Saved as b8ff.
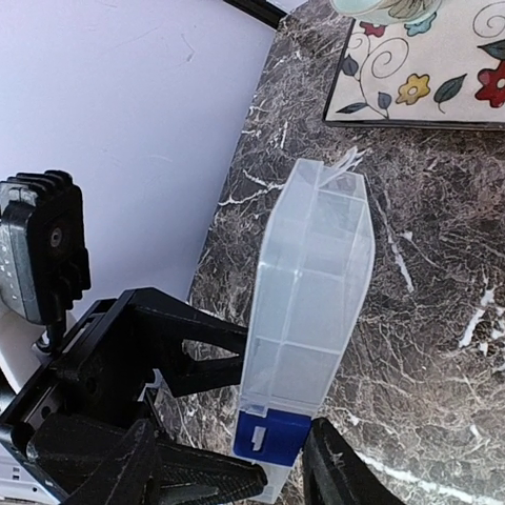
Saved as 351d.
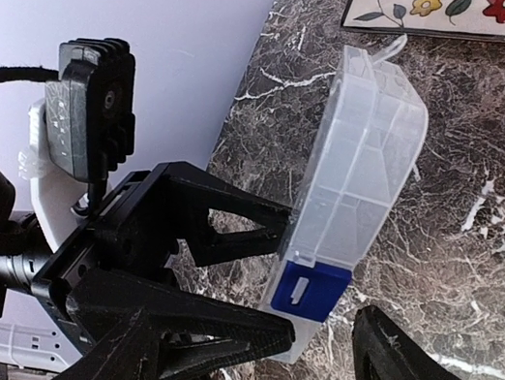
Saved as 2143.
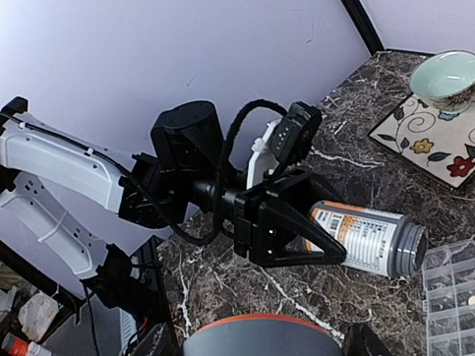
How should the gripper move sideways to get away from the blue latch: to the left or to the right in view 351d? left
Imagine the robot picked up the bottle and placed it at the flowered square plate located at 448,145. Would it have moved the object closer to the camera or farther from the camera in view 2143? farther
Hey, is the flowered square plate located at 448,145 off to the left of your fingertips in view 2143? no
